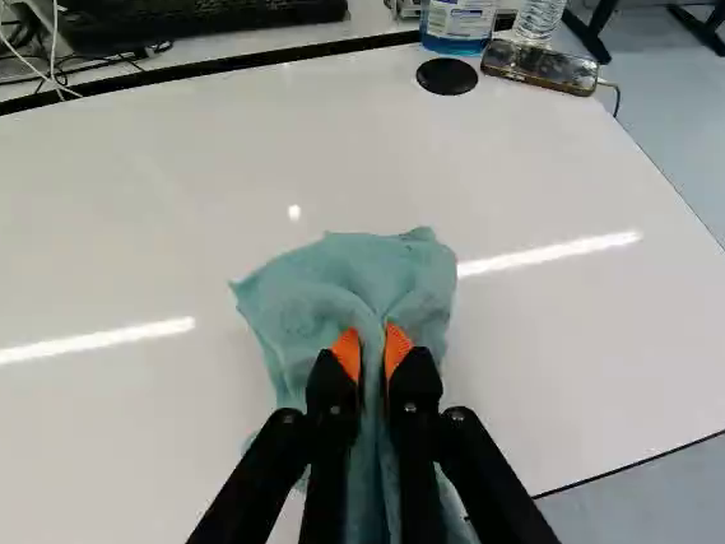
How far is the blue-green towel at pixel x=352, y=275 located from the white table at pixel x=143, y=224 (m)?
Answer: about 0.292 meters
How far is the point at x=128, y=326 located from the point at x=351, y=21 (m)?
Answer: about 0.570 meters
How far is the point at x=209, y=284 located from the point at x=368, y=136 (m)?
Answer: about 0.264 meters
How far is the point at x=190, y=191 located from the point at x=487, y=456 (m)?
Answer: about 0.388 meters
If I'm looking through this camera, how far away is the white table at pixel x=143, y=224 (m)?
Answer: about 0.339 meters
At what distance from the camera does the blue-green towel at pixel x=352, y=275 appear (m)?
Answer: about 0.172 meters
